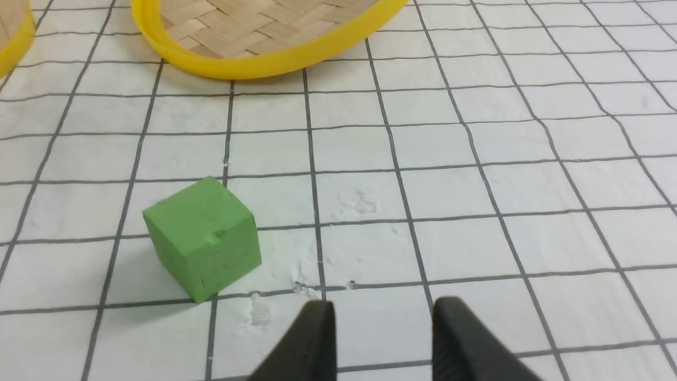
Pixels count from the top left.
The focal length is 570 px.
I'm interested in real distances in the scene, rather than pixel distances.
Quick check: how far is pixel (256, 115) from pixel (416, 304)?

158 mm

Quick check: how far is pixel (172, 97) from pixel (62, 176)?

85 mm

Quick check: how far is pixel (667, 157) from pixel (498, 125)?

96 mm

